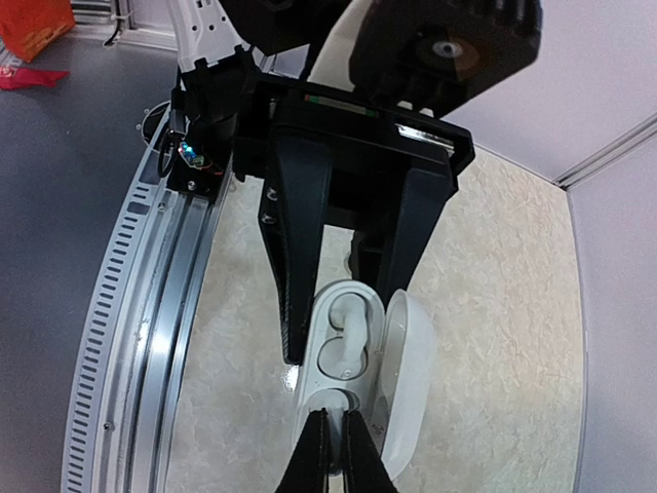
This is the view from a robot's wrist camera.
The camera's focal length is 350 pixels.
Camera-to-spot at 340,109 range (centimeters)?
Answer: 12.5
Tell me: the spot at 418,384 or the spot at 614,414, which is nearer the camera?
Answer: spot at 418,384
camera to the seated bud at 349,331 distance pls
[centimeters]
Answer: 10.4
How much is the distance from the spot at 340,109 to the seated bud at 349,331 (centimeters)?
Answer: 8.0
In this picture, how far from the camera is the spot at 477,168 (centimeters)?
Answer: 61.1
From the camera, how far is the spot at 412,395 (centimeters)?
Answer: 9.1
Distance of the spot at 176,363 from the lens (centimeters)?
Answer: 35.5
